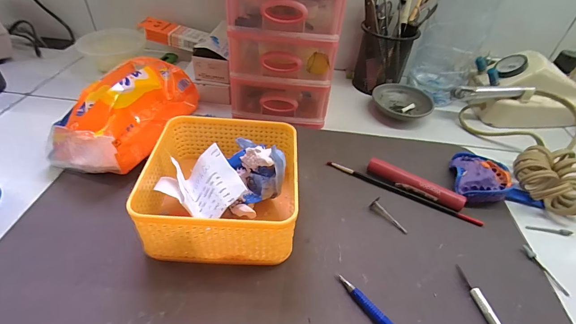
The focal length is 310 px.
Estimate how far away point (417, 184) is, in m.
0.337
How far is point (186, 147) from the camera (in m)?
0.258
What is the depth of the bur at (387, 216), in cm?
31.2
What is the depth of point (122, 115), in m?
0.322
